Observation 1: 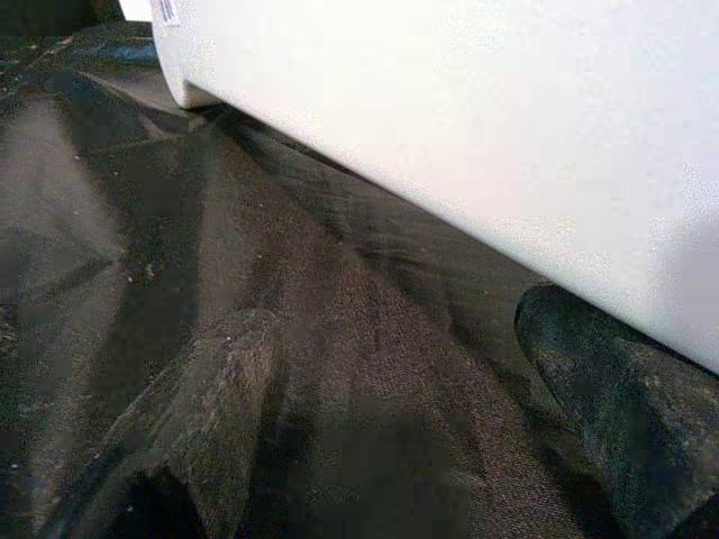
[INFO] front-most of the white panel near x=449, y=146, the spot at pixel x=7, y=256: the white panel near x=449, y=146
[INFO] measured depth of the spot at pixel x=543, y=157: 7.2 cm
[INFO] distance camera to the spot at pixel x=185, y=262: 15.7 cm
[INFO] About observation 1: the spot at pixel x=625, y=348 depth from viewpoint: 7.1 cm
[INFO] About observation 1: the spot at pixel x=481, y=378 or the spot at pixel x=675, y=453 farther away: the spot at pixel x=481, y=378
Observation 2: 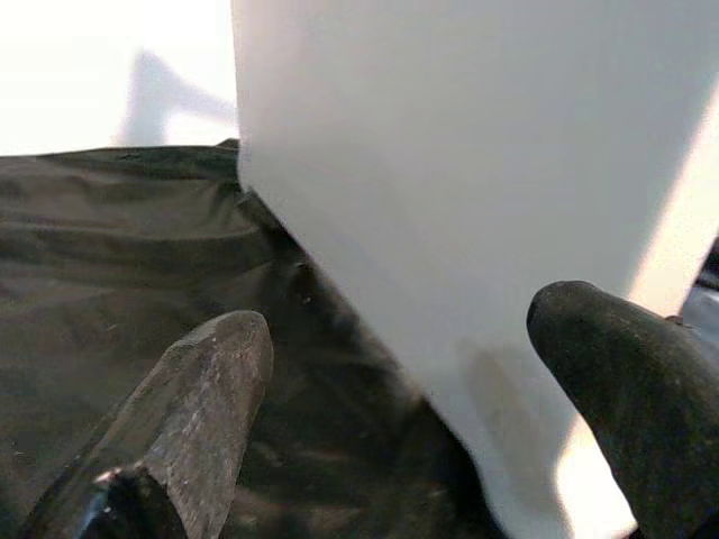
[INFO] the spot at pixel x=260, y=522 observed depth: 18.7 cm
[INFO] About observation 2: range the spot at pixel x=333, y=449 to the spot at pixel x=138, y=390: 17.7 cm
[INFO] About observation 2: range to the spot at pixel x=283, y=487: 20.5 cm
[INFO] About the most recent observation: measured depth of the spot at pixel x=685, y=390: 6.2 cm
